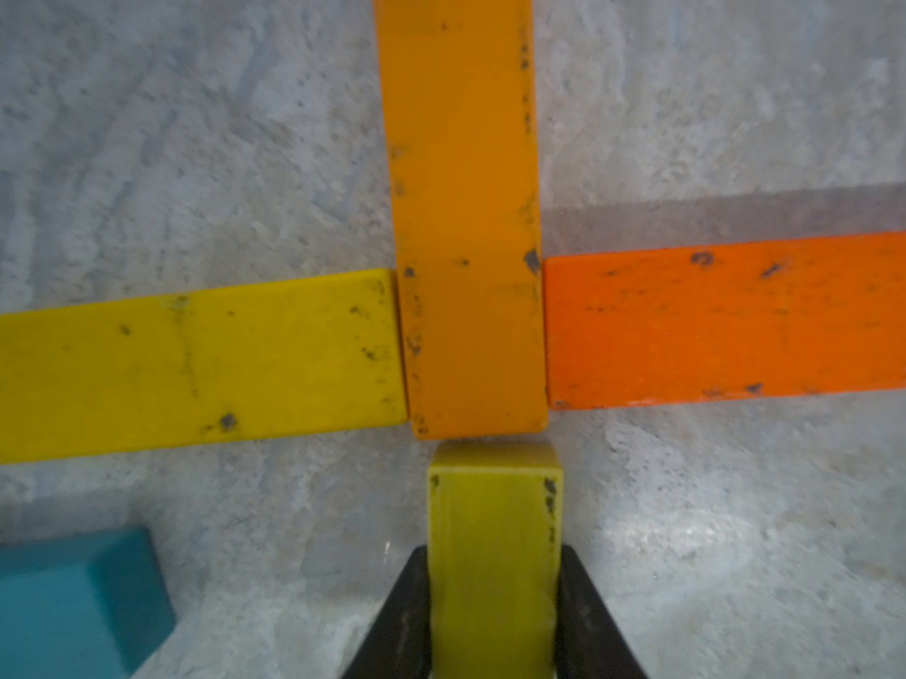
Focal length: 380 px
1. How far to the left or right of where the gripper is pointing is the teal block located at (47, 598) (cm)? Digits only. Use signs: + is right.
-9.9
2. In the wrist-mounted camera's frame, is an up or a down shift needed to point at the orange block located at (775, 317)?
up
3. To center the amber block located at (465, 206) on the gripper's axis, what sideways and vertical motion is required (cm)? Digits only. Use signs: + is right and up.
[-0.6, 7.8]
4. How far above or below the gripper's pointing line is the yellow block located at (491, 500) in the wrist camera image (cm)? Digits only. Count up as positive.
2.7
5. Where is the orange block located at (775, 317) left-right relative to the gripper fingers, and how far (cm)? Digits only. Use signs: + is right.
5.3
